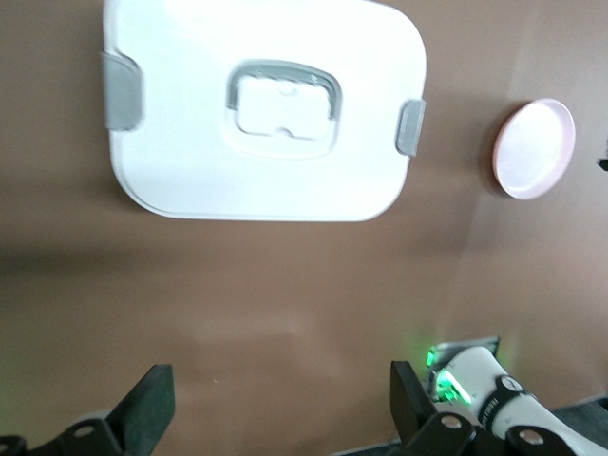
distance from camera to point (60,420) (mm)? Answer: 594 mm
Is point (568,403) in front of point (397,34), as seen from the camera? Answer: no
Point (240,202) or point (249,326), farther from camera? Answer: point (249,326)
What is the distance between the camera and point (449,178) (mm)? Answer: 677 mm
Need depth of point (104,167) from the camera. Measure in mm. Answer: 491 mm
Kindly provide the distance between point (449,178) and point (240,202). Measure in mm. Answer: 434 mm
